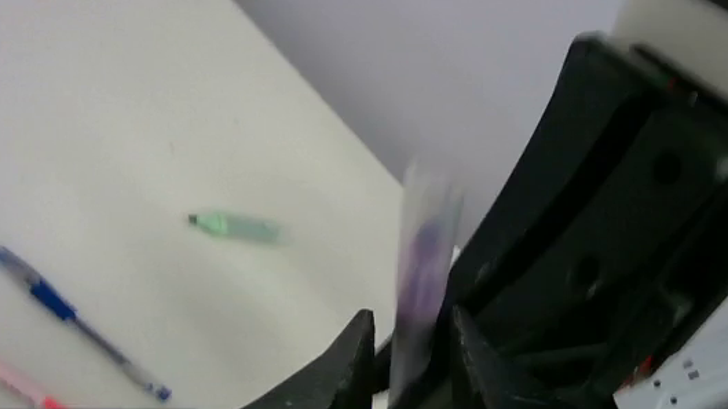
In a mirror-image copy of this picture, where would the green pen at pixel x=220, y=223 be relative to the blue pen at pixel x=0, y=256: right or left?
left
Someone behind the camera has a finger on the blue pen at pixel x=0, y=256. Should I tell them to slide it left or right to reach the green pen at pixel x=220, y=223?
right
